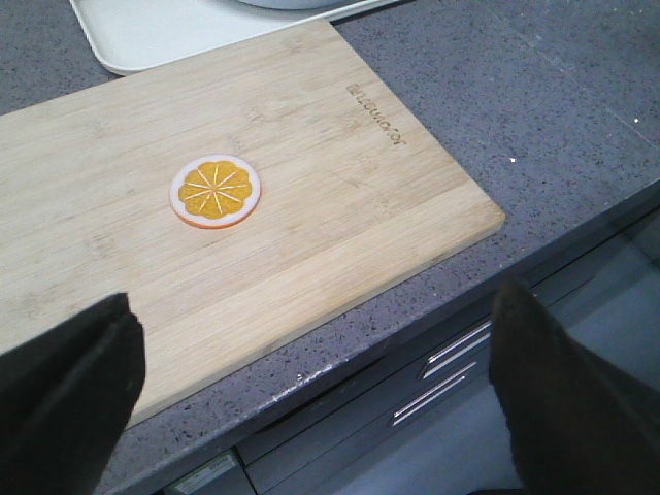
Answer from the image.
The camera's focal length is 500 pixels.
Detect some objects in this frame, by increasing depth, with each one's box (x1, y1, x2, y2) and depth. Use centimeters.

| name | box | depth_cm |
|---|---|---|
| orange slice coaster | [170, 154, 261, 229] | 32.5 |
| wooden cutting board | [0, 22, 504, 423] | 33.2 |
| white tray | [70, 0, 399, 75] | 42.9 |

